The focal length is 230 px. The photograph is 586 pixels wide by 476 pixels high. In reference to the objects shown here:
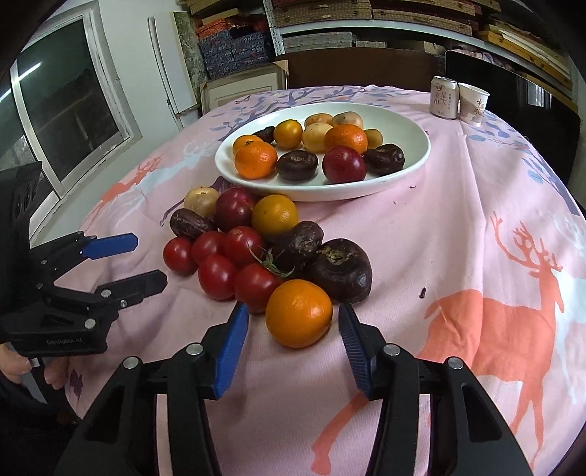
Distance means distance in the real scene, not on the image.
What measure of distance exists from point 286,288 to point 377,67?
1.26 meters

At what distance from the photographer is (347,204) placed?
0.19m

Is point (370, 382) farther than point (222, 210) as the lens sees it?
No

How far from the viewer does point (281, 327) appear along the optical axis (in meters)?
0.11

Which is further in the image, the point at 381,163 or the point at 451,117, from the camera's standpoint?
the point at 451,117

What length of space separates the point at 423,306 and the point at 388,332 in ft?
0.09

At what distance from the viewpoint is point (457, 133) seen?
0.28 metres

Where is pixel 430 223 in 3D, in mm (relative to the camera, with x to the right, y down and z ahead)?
(115, -22, 166)

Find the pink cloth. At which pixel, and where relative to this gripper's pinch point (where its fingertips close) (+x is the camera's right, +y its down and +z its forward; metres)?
[421, 234], offset (0.101, -0.049, 0.032)

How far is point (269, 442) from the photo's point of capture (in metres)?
0.08

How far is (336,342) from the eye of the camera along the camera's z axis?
0.386 ft

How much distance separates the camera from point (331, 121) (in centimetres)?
25.5

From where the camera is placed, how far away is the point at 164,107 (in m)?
1.06

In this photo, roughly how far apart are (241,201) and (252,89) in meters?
1.32

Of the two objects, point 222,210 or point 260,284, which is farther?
point 222,210

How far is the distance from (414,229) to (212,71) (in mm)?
1767

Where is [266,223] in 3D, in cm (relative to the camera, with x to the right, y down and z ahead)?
(-2.0, -1.9, 16.1)

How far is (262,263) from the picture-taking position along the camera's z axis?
0.14 meters
